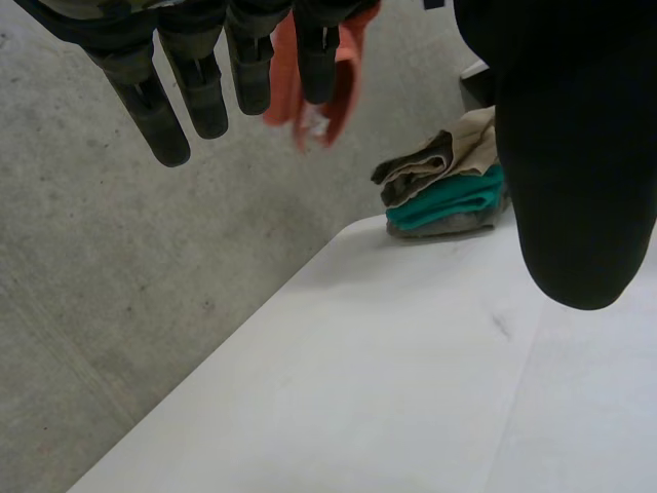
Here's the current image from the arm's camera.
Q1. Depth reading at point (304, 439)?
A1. The estimated depth of point (304, 439) from the camera is 40.8 cm.

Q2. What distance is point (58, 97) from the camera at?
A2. The distance from the camera to point (58, 97) comes out to 60.8 cm.

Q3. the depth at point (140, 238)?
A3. The camera sees point (140, 238) at a depth of 66.8 cm.

